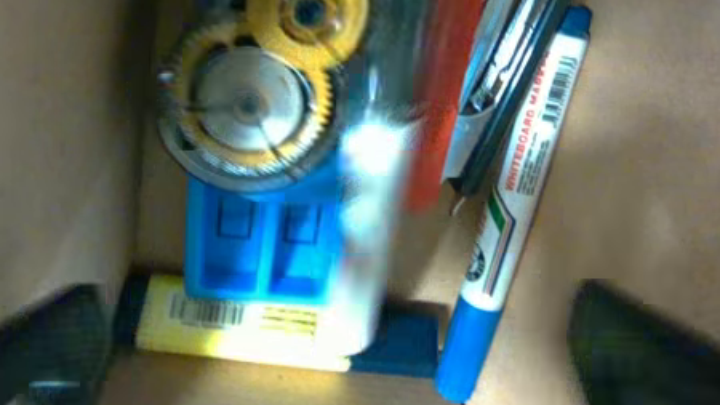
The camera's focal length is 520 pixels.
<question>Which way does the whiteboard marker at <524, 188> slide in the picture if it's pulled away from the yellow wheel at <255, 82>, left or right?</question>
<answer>right</answer>
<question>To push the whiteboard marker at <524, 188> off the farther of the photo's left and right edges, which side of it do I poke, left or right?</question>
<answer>right</answer>
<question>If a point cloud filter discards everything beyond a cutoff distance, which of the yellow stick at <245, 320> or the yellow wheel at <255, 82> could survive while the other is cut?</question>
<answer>the yellow wheel</answer>
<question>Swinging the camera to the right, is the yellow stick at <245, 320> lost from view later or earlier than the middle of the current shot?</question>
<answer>earlier</answer>
